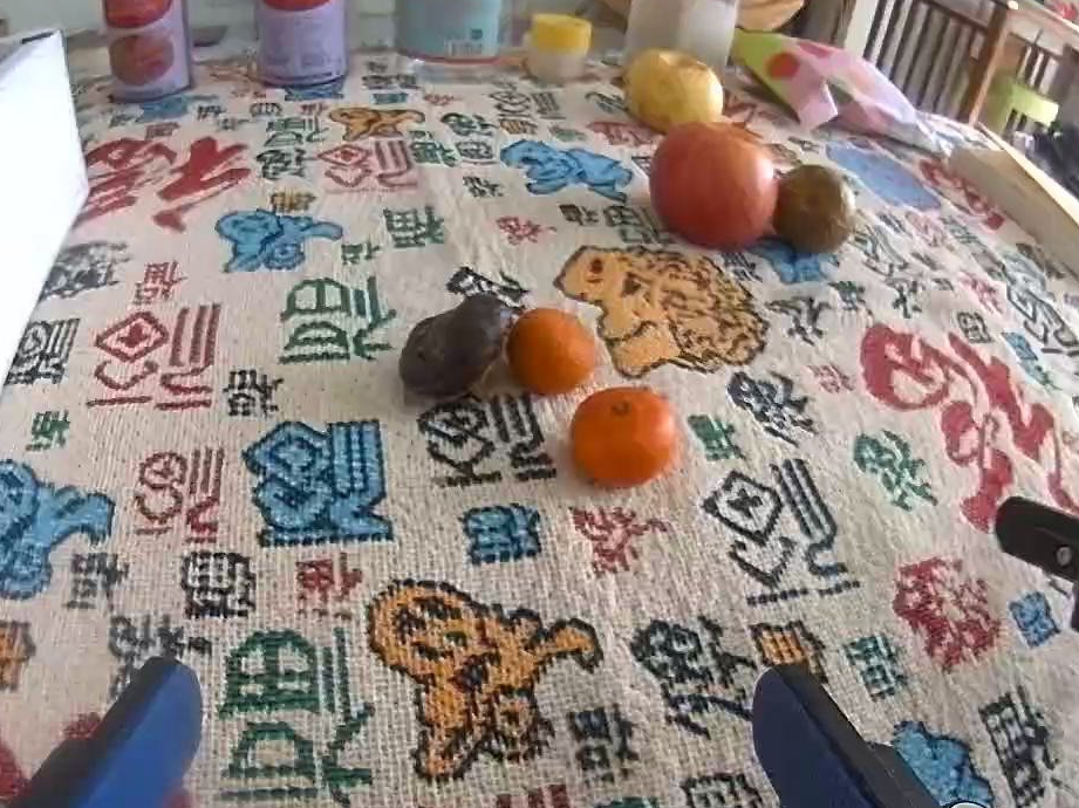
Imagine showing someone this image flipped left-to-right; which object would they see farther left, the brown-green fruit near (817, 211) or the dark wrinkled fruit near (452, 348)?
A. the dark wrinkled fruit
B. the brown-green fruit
B
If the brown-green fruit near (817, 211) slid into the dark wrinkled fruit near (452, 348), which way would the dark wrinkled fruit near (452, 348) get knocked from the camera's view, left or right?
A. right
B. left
B
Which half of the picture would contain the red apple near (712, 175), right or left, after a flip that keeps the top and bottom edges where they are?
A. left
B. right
A
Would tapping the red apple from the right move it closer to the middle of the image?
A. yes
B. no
A
